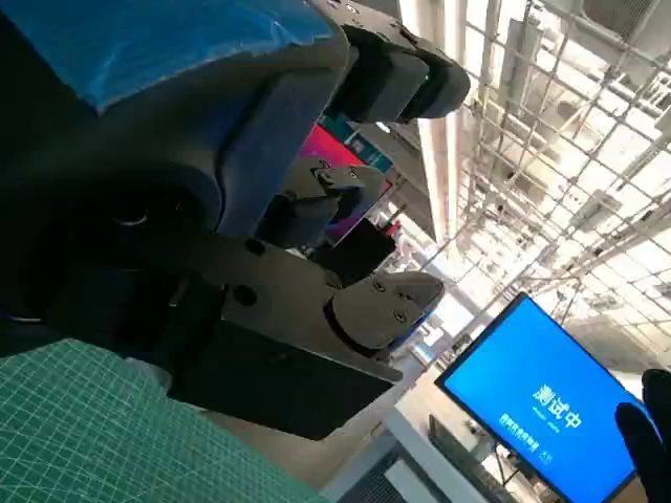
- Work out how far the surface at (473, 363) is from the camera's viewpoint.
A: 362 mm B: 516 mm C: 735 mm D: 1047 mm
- D
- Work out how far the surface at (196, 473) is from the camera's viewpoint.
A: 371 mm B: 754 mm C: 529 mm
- A
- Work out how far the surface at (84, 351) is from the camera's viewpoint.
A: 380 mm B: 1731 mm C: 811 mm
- A
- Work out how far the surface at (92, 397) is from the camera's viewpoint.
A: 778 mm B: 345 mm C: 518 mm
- B
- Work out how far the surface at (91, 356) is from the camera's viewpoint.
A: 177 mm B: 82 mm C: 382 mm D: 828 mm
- C
